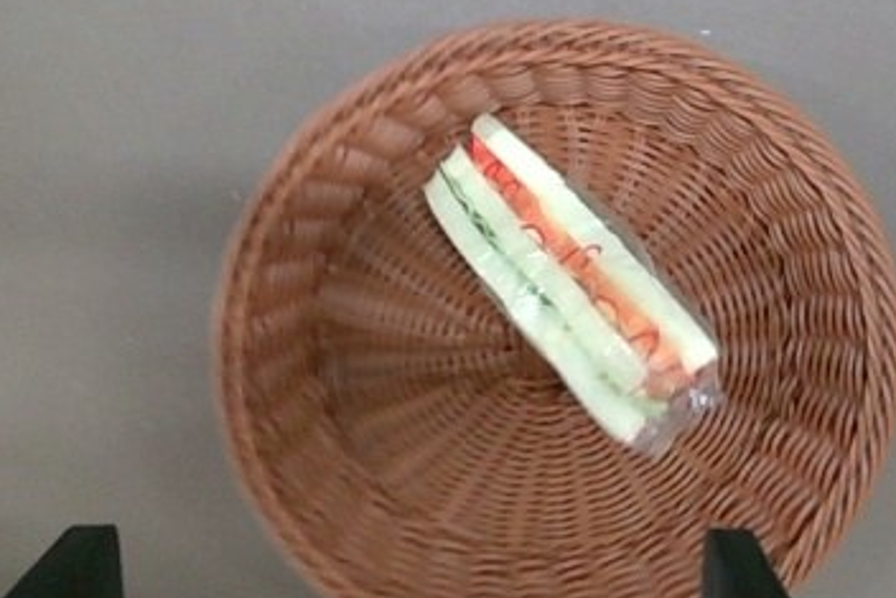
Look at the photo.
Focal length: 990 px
For alignment with the sandwich, what lateral step should the arm take? Probably 42 mm right.
Please estimate how far the basket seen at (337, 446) lies ahead of the gripper tips along its pointing axis. Approximately 294 mm.
Can you tell how far the sandwich is from the camera? 369 mm, roughly.
The gripper needs to line up with the basket; what side-to-side move does that take? Close to 60 mm left.
